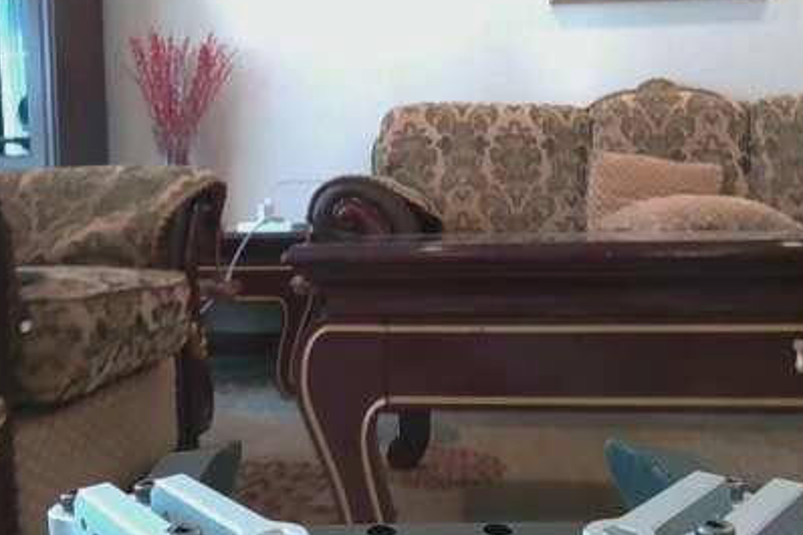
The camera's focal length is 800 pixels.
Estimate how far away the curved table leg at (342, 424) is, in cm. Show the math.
Actual size ≈ 8.8 cm
Opposite edges: (307, 427), (373, 422)
Apparent size = √((373 − 307)² + (427 − 422)²) = 66 px
Distance = focal length × actual size ÷ apparent size = 800 × 8.8 ÷ 66 = 106.7 cm
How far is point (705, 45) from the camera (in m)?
3.007
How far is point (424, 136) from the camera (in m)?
2.851
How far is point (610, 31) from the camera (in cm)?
304.6
